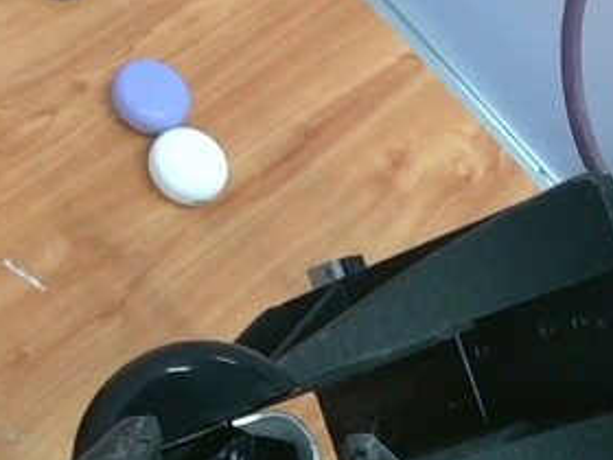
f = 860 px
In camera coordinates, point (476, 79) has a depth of 786 millimetres.
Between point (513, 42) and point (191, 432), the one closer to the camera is point (191, 432).
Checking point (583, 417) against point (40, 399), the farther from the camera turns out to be point (40, 399).
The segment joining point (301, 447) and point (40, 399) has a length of 290 millimetres.
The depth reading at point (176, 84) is 540 millimetres.
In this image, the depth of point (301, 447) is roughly 169 millimetres.
